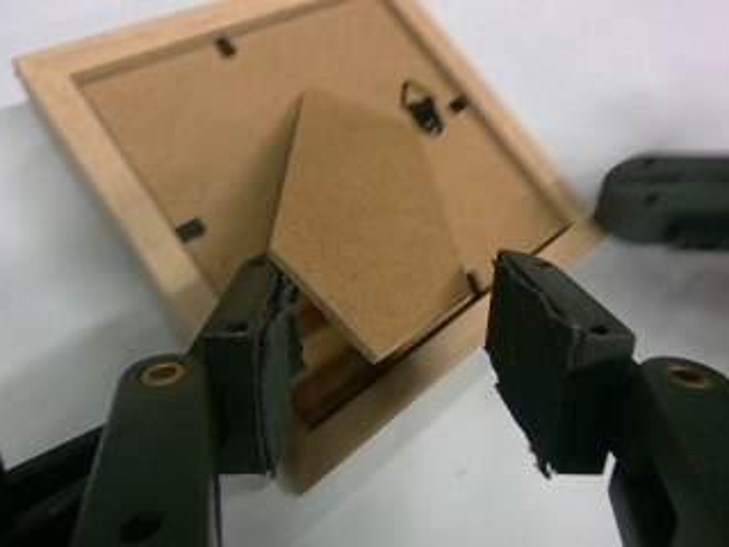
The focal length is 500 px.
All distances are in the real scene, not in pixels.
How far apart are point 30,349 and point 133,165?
0.053 metres

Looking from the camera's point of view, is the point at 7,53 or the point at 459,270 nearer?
the point at 459,270

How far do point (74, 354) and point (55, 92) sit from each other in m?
0.064

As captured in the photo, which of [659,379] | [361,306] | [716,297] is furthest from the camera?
[716,297]

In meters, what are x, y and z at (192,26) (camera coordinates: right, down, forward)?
(-0.047, -0.068, 0.134)

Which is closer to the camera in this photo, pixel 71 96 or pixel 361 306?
pixel 361 306

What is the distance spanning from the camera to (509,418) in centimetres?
15.7

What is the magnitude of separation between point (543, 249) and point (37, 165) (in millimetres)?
148

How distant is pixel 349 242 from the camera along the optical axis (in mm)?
98

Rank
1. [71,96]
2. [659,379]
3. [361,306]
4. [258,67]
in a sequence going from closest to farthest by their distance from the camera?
[659,379] < [361,306] < [71,96] < [258,67]

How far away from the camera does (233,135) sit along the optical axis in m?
0.130

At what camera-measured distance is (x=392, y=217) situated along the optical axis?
0.108m

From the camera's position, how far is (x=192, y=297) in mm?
106

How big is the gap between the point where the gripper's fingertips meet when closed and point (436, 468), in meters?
0.060

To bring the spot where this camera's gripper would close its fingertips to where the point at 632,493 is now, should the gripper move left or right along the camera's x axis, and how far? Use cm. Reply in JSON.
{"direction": "right", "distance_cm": 3.1}

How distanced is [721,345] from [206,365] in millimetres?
209

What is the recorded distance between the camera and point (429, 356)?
12.4 centimetres

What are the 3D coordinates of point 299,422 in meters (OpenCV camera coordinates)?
(-0.014, 0.032, 0.107)

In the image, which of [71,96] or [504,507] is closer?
[71,96]

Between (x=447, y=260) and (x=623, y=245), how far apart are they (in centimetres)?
12.6

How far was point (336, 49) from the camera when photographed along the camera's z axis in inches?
5.99

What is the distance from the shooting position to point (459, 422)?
15.1cm

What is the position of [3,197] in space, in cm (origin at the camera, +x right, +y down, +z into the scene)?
(-9.9, -2.1, 13.1)

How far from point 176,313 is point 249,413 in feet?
0.132

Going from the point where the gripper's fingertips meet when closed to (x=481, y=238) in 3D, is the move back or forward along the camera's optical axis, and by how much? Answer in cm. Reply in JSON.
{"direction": "forward", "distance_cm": 3.1}

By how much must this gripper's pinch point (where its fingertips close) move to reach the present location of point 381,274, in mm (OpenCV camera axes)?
(-3, -7, -16)

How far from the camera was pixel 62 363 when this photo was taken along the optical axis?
0.122 metres
